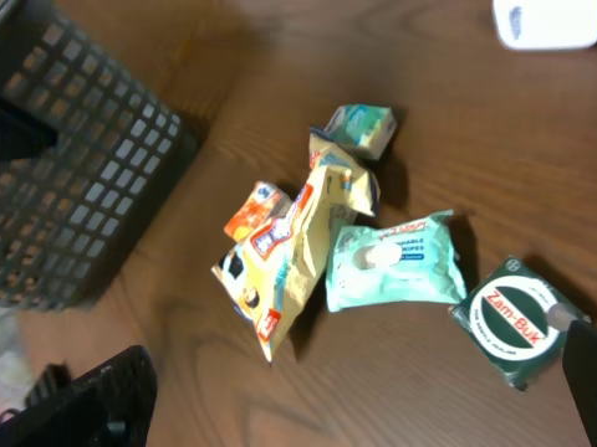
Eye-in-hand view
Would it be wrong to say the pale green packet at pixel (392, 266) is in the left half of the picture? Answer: Yes.
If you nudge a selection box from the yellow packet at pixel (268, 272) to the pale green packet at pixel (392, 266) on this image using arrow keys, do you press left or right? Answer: Right.
